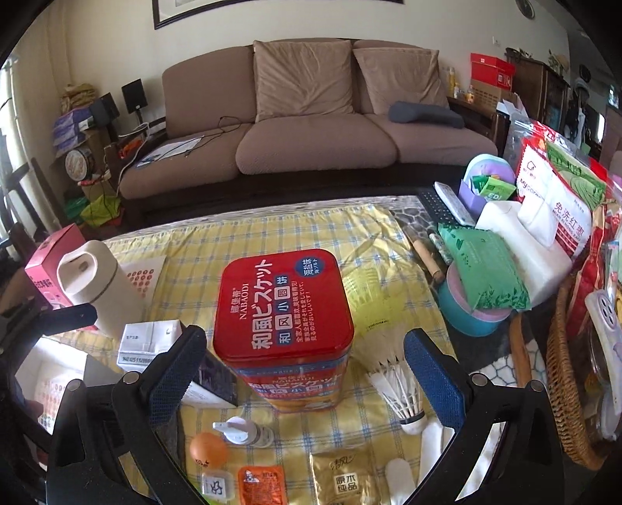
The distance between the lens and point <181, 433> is 18.2 centimetres.
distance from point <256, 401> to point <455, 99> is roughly 172.0 centimetres
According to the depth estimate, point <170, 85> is 102.7 centimetres from the camera.
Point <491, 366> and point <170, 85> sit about 181.6 centimetres from each other.
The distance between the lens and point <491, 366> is 20.5 centimetres.
